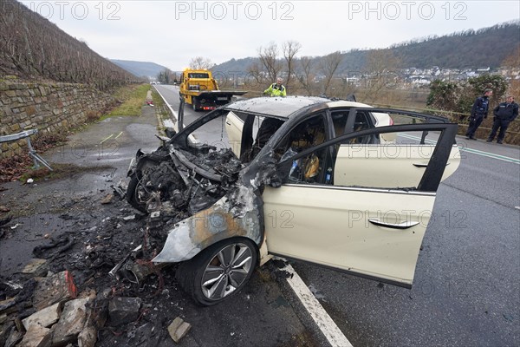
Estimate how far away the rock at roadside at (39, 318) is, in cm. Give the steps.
Edge pixels: (23, 325), (60, 309)
Physical span ≈ 30.9 cm
Span in the image = sqrt((60 - 23)^2 + (325 - 309)^2) = 40 px
Focal length ≈ 260 px
Depth = focal length * physical span / span in the image = 260 * 30.9 / 40 = 200.8 cm
